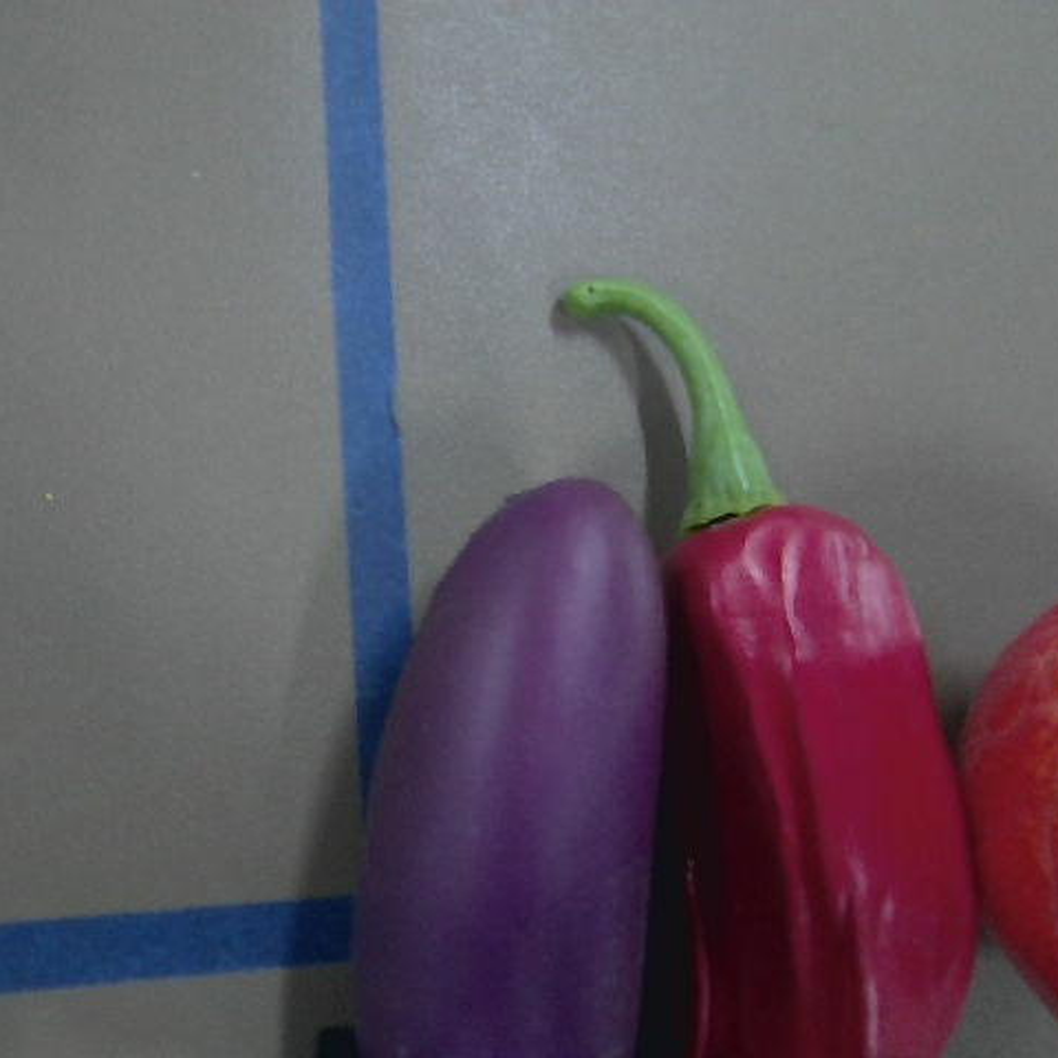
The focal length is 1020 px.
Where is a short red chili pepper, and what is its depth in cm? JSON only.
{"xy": [832, 904], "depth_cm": 13.6}
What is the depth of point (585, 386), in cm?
17.8
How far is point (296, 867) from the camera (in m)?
0.159
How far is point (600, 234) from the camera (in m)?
0.182
